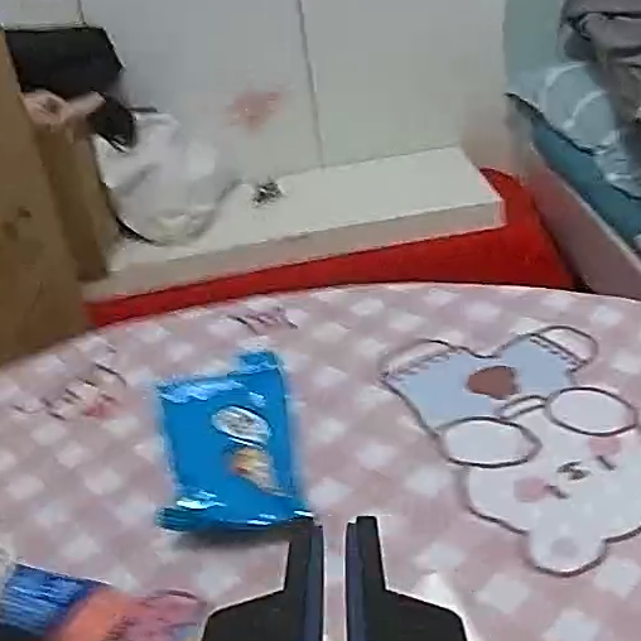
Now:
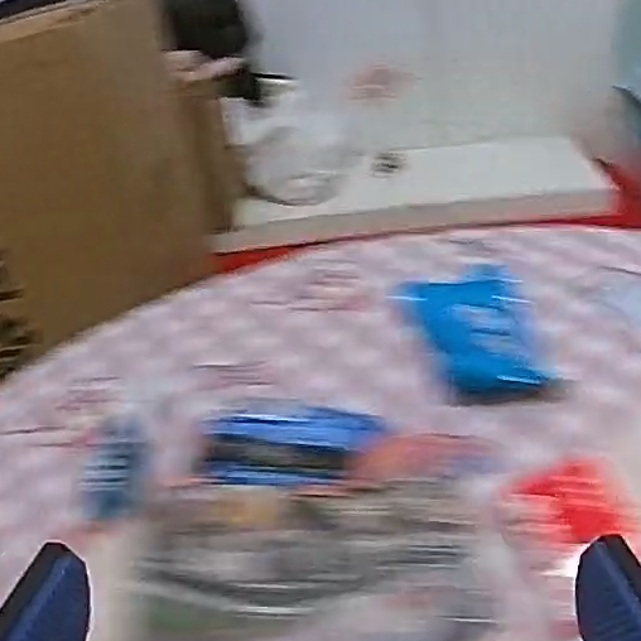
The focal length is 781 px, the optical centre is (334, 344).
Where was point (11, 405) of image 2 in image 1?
out of view
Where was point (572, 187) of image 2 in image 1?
[458, 203]
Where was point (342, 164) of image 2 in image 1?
[215, 197]
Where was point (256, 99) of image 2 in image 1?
[127, 135]
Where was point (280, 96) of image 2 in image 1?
[150, 130]
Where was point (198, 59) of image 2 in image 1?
[55, 101]
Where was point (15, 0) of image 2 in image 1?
out of view
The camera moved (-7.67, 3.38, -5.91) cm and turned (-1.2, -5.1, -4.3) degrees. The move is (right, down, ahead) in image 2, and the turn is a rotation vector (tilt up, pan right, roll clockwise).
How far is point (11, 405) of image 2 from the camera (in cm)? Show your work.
In image 1: out of view, so can't triangulate
Estimated depth: about 35.1 cm
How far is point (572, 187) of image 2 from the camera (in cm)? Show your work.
In image 1: (458, 203)
Lens distortion: too large to triangulate
Estimated depth: about 124.0 cm
